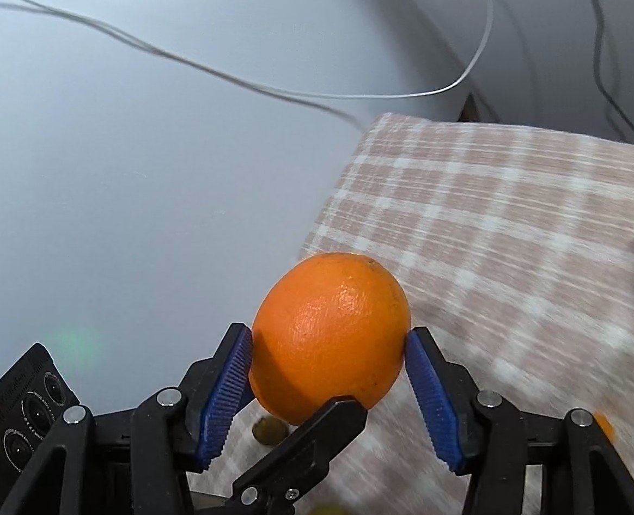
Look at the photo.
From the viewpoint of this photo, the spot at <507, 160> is 18.9 centimeters away.
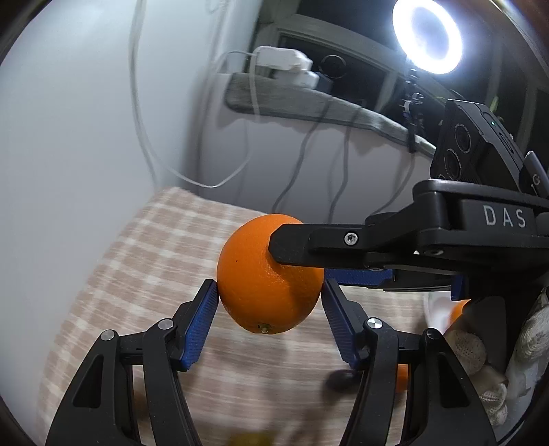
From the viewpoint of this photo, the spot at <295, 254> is 9.2 centimeters away.
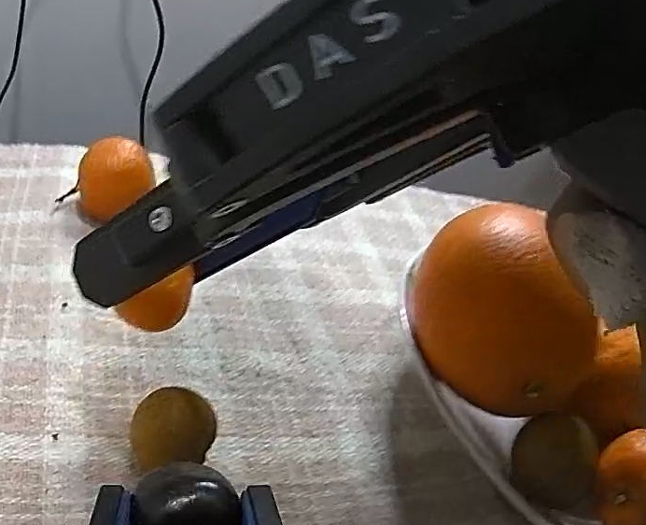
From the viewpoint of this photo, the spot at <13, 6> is 37.5 centimeters away.
